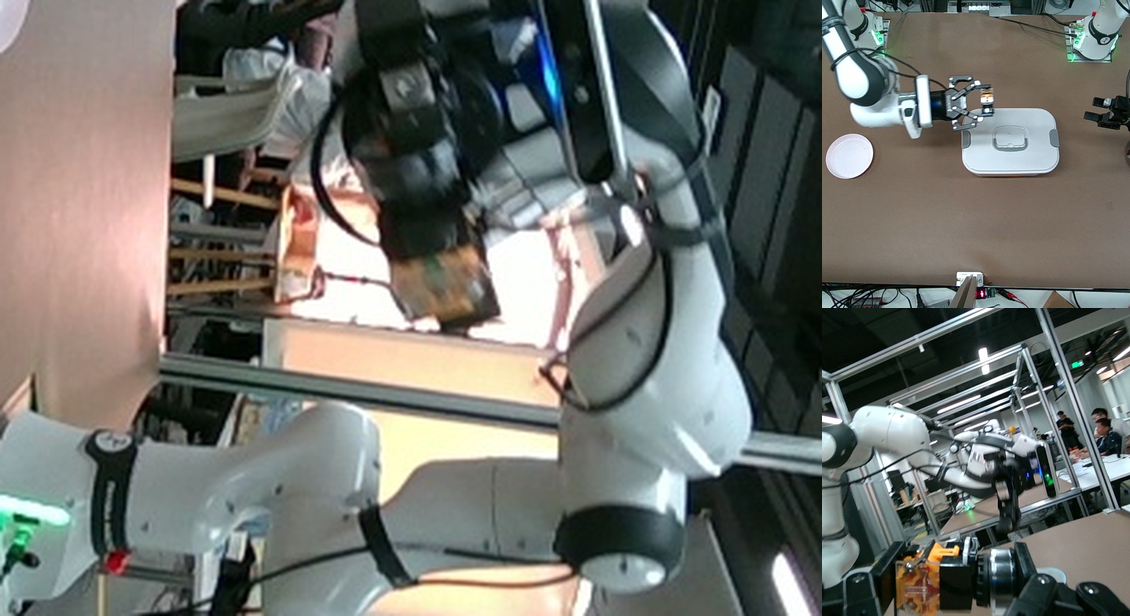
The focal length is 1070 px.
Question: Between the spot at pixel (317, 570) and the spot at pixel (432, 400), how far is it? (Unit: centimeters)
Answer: 73.6 centimeters

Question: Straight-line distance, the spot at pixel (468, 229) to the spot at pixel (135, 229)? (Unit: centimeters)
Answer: 107.2 centimeters

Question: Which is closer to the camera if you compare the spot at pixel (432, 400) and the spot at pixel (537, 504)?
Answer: the spot at pixel (537, 504)

